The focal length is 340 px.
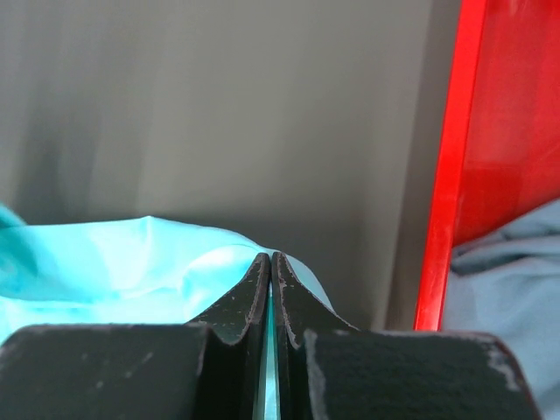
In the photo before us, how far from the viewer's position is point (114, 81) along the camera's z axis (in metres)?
0.380

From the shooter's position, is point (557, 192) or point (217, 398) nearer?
point (217, 398)

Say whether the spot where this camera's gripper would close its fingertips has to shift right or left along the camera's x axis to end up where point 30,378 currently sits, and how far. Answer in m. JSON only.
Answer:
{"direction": "left", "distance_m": 0.019}

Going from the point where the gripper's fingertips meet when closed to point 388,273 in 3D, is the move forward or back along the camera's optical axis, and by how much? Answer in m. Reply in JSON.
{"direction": "forward", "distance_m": 0.124}

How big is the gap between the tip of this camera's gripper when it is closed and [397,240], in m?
0.158

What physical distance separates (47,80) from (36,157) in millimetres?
95

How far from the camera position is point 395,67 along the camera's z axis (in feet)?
0.935

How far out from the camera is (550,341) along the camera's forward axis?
0.671 ft

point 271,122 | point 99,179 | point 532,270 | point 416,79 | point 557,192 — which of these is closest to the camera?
point 532,270

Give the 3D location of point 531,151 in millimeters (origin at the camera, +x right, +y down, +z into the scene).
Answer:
(182, -44, 245)

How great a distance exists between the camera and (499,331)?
0.214 metres

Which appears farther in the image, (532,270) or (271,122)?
(271,122)

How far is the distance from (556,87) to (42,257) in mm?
470

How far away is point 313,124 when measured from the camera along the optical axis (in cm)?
30.3

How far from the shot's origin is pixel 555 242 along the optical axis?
0.696ft

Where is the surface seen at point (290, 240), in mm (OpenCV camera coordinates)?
(9, 24, 301)

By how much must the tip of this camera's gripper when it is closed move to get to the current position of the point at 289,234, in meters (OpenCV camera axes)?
(0.012, -0.001, 0.152)

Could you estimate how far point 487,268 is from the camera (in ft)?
0.733

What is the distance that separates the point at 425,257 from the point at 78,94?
0.410m

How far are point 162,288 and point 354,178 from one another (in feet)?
0.656

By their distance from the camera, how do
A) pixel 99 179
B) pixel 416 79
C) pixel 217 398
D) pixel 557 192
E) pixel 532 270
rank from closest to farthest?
pixel 217 398 < pixel 532 270 < pixel 557 192 < pixel 416 79 < pixel 99 179

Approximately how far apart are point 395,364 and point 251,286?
0.243 ft

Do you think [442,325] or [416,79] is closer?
[442,325]

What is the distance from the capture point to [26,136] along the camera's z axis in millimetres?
417

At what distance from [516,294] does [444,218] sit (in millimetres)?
73

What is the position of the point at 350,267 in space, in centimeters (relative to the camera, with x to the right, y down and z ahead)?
(5.8, 4.5, 28.3)

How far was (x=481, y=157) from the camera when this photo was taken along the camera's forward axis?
0.836 feet
